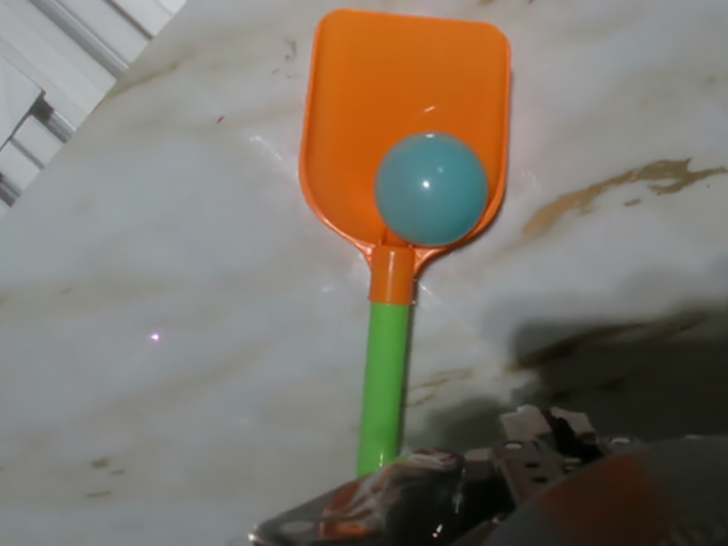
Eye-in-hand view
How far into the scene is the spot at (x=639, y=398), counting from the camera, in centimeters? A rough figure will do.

approximately 35 centimeters

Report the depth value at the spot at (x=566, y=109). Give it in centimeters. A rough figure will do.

approximately 36 centimeters

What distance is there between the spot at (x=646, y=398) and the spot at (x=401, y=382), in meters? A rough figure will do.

approximately 0.13 meters

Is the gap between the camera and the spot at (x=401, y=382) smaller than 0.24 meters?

no

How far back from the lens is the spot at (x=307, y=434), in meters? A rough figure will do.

approximately 0.37 meters

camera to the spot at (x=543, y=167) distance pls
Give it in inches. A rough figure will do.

approximately 14 inches

